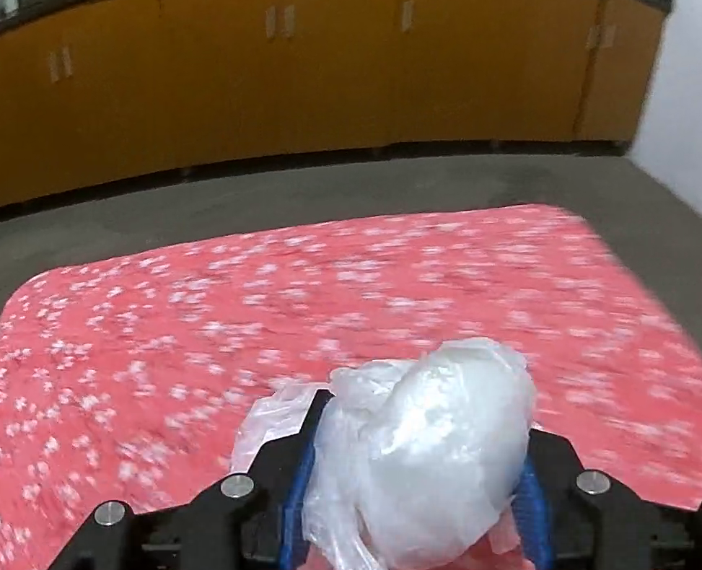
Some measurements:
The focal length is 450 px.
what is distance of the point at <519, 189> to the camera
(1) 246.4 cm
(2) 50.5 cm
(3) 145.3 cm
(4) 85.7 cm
3
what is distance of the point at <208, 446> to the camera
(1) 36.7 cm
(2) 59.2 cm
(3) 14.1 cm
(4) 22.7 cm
4
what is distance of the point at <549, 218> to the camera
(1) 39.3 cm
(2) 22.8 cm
1
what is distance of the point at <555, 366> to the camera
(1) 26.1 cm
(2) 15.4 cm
1
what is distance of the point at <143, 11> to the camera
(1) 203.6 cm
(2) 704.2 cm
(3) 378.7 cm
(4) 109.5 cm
4
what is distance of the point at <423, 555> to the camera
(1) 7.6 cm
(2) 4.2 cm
1
